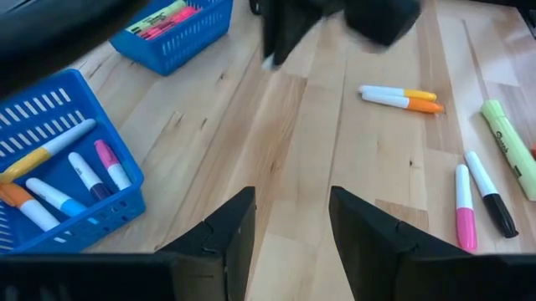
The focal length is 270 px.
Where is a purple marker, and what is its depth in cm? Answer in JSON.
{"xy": [94, 184], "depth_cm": 22.6}
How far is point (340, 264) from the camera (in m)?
0.21
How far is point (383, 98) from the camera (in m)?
0.31
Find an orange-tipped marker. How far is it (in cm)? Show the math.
Location: (412, 104)
Edges: (362, 95), (443, 109)
Span in the image = sqrt((443 - 362)^2 + (109 - 95)^2) = 82 px
Physical span ≈ 9.0 cm
Distance from the camera = focal length * physical span / span in the image = 270 * 9.0 / 82 = 29.6 cm
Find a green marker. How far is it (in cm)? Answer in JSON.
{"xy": [516, 151], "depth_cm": 26.4}
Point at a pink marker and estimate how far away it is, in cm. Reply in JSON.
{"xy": [466, 225], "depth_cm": 22.2}
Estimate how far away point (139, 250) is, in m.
0.21
